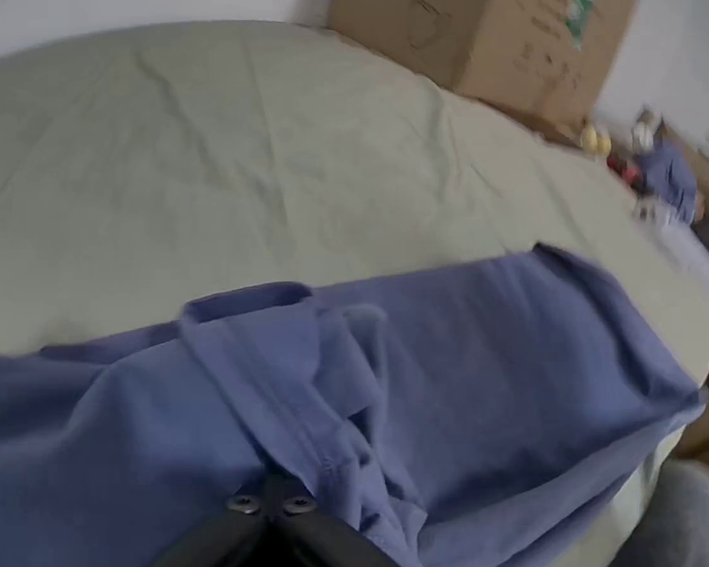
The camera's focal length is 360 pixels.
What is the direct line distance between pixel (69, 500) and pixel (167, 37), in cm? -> I'd say 84.2 cm.
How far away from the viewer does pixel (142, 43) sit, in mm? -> About 542 mm.
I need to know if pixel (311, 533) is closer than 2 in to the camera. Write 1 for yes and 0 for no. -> 0
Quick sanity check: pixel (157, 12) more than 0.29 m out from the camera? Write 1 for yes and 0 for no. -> 1
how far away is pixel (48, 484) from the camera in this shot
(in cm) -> Pixel (48, 484) sits about 7.6 cm away.
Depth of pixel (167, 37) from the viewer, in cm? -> Around 59.0 cm.
